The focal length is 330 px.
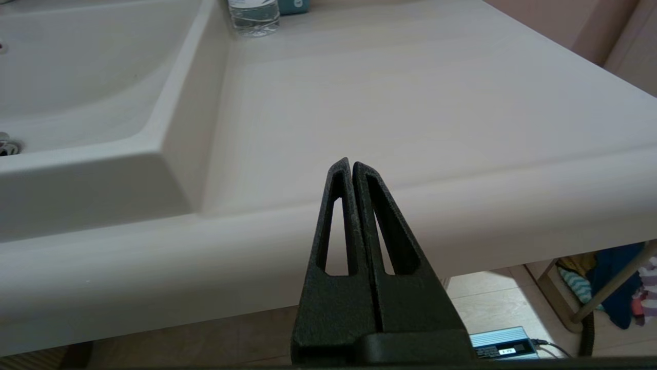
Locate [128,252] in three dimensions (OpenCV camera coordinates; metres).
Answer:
(-0.120, 0.039, 0.194)

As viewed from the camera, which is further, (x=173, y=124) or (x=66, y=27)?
(x=66, y=27)

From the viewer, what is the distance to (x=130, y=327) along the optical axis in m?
0.210

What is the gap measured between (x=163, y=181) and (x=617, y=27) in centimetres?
80.4

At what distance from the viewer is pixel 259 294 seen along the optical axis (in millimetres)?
211

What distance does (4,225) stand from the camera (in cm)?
19.7

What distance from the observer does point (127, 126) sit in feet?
1.224

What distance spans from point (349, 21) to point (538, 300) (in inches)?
38.16

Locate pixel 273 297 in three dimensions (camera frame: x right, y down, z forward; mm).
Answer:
(-37, 72, 214)

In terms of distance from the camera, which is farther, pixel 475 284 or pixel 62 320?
pixel 475 284

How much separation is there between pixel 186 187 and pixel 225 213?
2.9 cm

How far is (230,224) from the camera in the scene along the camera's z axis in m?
0.202

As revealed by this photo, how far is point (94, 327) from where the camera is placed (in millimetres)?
206

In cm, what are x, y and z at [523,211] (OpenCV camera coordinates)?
(12.3, 1.6, 20.9)

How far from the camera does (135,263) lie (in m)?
0.192

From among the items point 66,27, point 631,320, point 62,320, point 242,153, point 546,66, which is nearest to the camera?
point 62,320

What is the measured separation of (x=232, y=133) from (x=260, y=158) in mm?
45

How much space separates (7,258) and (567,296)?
1164mm

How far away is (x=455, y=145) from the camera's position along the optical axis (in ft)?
0.823

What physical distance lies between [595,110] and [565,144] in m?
0.058

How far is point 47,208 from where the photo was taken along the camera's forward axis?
19.4cm

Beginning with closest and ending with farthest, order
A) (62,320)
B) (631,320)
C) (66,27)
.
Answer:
1. (62,320)
2. (66,27)
3. (631,320)
